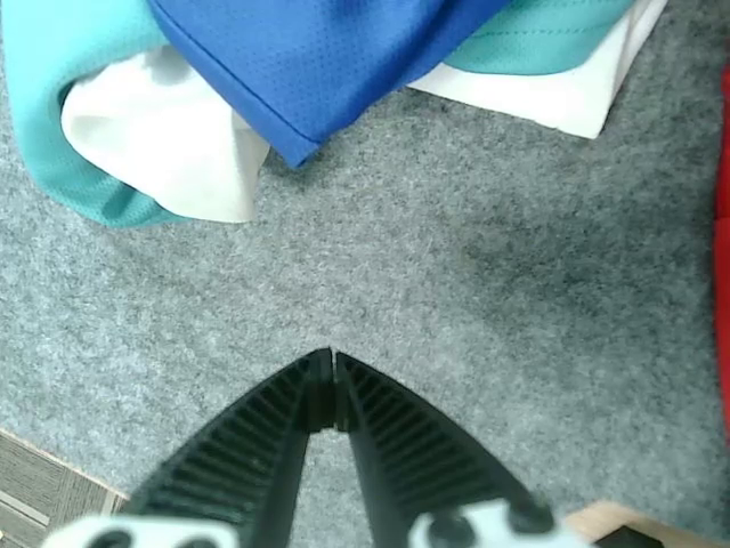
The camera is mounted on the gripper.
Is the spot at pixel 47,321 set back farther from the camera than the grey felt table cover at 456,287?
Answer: Yes
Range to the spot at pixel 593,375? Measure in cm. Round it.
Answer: It's roughly 17cm from the lens.
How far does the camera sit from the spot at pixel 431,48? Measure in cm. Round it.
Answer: Looks like 12cm.
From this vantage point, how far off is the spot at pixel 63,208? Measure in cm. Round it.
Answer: Maybe 21cm.
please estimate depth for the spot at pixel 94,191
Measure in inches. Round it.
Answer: Close to 6in.
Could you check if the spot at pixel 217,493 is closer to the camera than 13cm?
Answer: Yes
